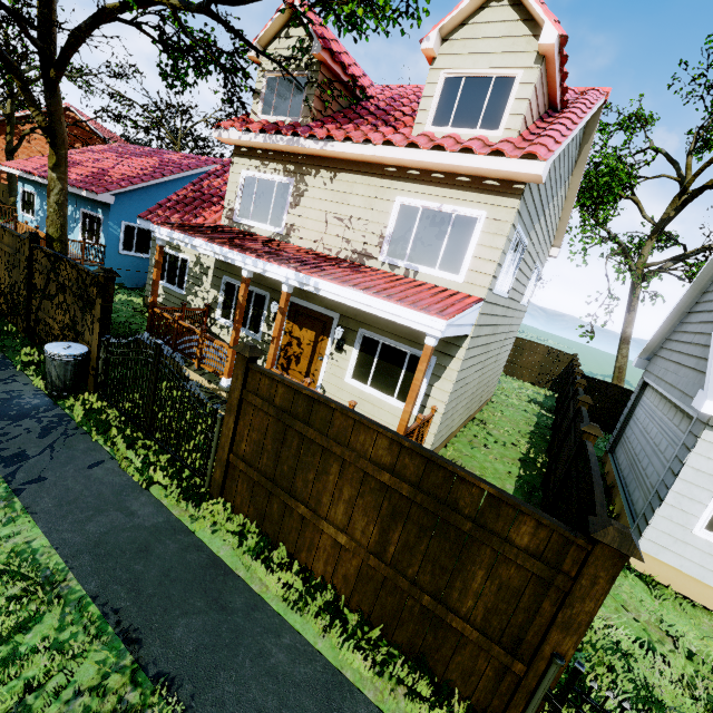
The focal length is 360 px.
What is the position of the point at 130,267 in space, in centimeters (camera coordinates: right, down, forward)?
(-1047, -411, 1655)

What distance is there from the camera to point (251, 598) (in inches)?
165

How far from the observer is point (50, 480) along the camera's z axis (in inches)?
198

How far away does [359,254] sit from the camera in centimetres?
835

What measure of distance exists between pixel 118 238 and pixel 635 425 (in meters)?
20.4

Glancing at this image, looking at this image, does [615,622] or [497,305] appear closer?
[615,622]

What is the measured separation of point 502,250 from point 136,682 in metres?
7.80

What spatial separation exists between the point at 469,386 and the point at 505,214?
13.9ft

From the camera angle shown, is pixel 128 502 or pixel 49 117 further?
pixel 49 117

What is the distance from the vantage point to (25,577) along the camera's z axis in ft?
12.3

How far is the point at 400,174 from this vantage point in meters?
7.68

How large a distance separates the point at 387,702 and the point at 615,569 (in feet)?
8.48

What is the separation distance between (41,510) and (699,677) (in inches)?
338

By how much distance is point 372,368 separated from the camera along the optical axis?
844 centimetres

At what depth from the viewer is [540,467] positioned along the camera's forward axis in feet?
32.1

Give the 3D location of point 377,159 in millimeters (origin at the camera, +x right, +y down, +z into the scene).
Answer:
(444, -4240, 7688)

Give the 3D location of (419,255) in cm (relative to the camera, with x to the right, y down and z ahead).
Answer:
(135, -217, 766)

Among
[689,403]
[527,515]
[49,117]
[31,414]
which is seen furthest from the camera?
[49,117]

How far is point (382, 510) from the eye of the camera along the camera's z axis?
400 centimetres

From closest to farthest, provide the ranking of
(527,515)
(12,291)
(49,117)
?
1. (527,515)
2. (12,291)
3. (49,117)

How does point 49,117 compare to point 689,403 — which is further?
point 49,117

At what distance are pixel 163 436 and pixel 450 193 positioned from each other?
23.1 ft

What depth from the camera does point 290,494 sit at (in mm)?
4703
